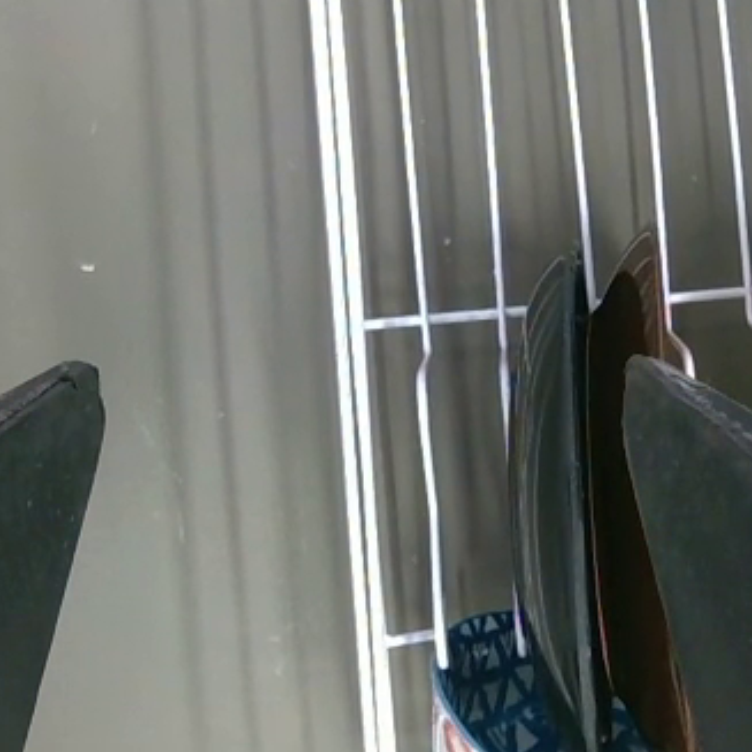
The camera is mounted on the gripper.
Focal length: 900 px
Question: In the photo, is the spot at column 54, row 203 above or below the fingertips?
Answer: above

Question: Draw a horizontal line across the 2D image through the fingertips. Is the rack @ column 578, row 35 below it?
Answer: no

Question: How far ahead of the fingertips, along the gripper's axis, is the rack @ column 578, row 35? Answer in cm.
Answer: 20.4

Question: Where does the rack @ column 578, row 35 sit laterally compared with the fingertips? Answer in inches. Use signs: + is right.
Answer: 3.2

